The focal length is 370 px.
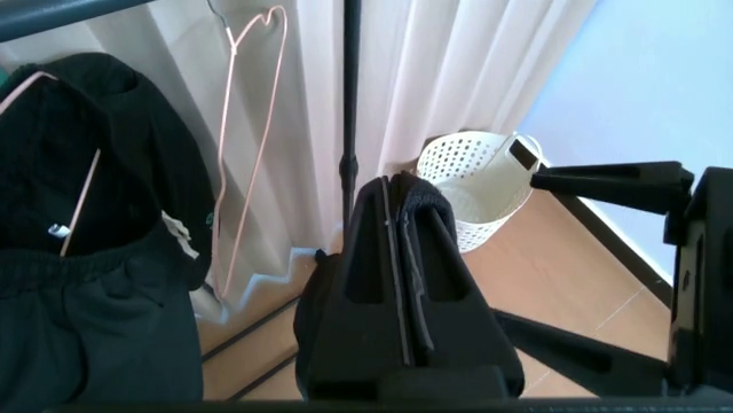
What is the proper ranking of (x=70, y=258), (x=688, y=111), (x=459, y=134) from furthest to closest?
(x=459, y=134) → (x=688, y=111) → (x=70, y=258)

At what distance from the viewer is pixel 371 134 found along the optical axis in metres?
0.999

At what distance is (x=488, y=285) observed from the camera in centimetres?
139.5

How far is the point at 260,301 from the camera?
4.473 feet

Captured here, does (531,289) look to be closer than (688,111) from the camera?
No

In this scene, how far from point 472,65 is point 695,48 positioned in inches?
22.55

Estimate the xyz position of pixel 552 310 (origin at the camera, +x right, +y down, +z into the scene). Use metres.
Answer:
(0.677, 0.376, 1.353)

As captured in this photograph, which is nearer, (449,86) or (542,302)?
(449,86)

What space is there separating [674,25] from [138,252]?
1.351 m

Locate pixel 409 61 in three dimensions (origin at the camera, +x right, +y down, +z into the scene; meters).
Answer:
(0.101, -0.341, 0.875)

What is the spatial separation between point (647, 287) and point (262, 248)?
141.3 cm

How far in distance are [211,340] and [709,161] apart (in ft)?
5.406

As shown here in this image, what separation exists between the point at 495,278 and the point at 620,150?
0.616 metres

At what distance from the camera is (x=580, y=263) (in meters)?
1.460

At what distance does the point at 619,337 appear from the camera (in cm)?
131.1

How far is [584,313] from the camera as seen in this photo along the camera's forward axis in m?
1.353

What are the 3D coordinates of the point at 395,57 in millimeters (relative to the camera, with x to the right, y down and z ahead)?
(64, -322, 807)

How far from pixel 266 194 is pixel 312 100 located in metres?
0.345

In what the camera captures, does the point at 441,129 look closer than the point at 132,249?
No

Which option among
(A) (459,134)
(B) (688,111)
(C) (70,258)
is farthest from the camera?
(A) (459,134)

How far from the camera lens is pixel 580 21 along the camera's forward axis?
1197 millimetres

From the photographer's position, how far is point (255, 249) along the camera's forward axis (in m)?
1.178

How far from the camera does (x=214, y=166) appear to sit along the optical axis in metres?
0.773
